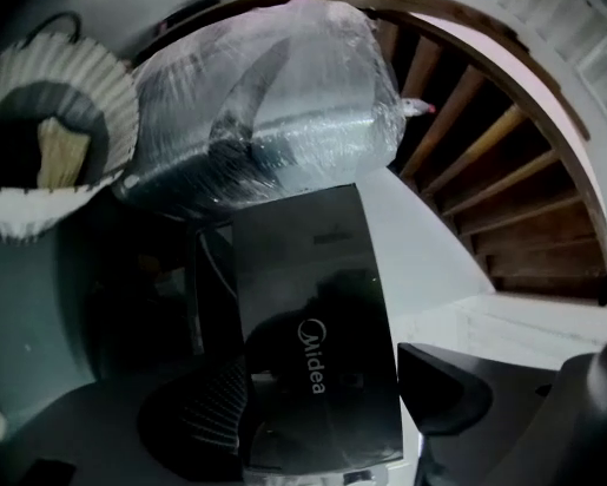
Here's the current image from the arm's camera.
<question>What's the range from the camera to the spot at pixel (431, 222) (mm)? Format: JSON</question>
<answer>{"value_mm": 1437}</answer>
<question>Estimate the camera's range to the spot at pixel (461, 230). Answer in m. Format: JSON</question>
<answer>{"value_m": 1.255}</answer>
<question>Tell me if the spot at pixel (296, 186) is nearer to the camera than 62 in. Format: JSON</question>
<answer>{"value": true}</answer>
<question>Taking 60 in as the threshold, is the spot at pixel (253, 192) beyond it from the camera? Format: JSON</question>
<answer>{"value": false}</answer>
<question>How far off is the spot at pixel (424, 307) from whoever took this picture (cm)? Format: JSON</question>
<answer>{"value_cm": 138.5}</answer>
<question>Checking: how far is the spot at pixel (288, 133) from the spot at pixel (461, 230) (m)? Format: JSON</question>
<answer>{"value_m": 1.690}</answer>
